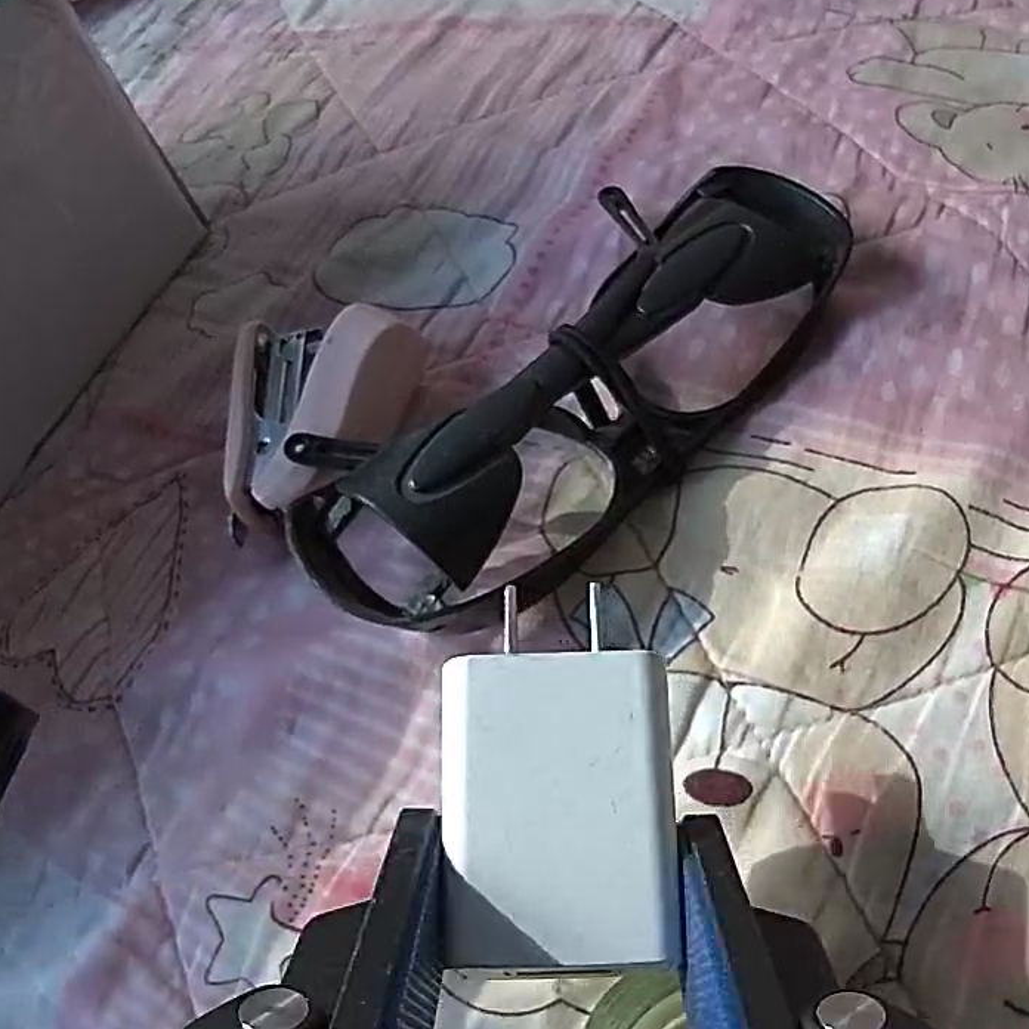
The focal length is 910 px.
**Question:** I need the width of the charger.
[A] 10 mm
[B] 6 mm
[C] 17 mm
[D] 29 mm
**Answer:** [D]

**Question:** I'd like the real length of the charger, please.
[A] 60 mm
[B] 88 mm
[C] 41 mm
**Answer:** [C]

